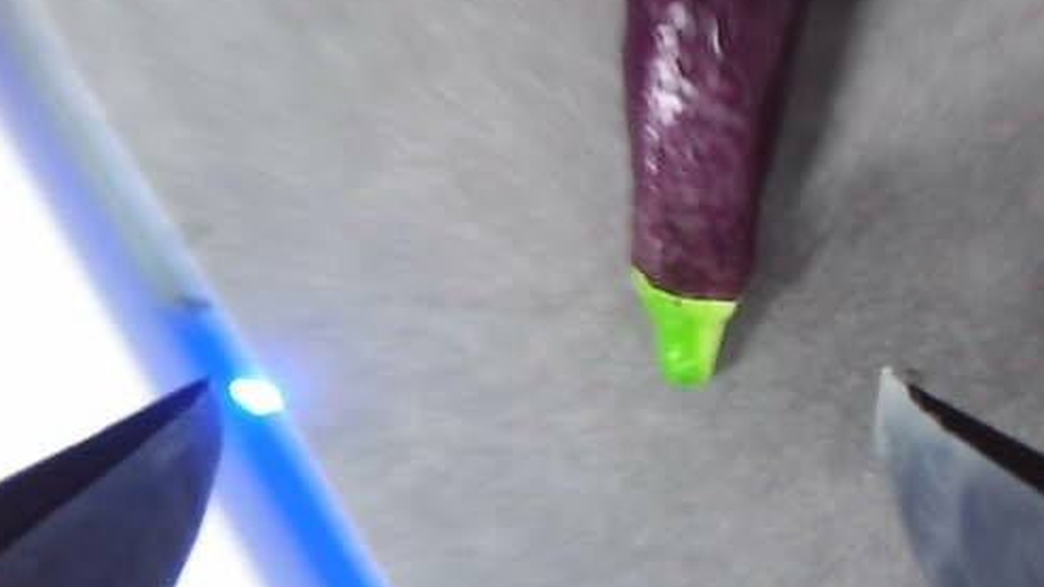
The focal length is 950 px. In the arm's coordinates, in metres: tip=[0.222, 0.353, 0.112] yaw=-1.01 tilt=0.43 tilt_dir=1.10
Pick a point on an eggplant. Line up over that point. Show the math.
Eggplant: pixel (716, 34)
Spot straight below the gripper: (653, 327)
Error right in the image ~ 0.017 m
Error up in the image ~ 0.063 m
Image right, in the arm's axes = (cos(yaw), sin(yaw)) = (cos(-1.01), sin(-1.01)) = (0.532, -0.847)
Image up, in the arm's axes = (-sin(yaw), cos(yaw)) = (0.847, 0.532)
Move = error right * image right + error up * image up = 0.017 * (0.532, -0.847) + 0.063 * (0.847, 0.532) = (0.062, 0.019) m
Goal = tip + move = (0.222, 0.353) + (0.062, 0.019) = (0.284, 0.372) m
Distance to move = sqrt(0.062**2 + 0.019**2) = 0.065 m
Lined up before the move (within 0.02 m)? 0.065 >= 0.02, so no
